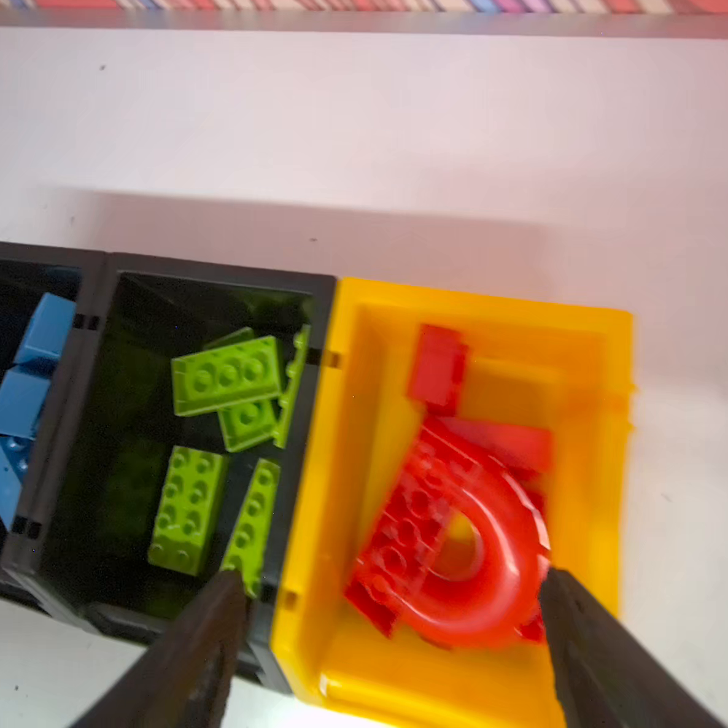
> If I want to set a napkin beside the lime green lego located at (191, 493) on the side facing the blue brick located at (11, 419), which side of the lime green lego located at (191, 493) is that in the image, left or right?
Left
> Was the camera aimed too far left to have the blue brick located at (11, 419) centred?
No
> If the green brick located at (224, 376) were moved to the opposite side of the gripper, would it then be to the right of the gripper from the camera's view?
Yes
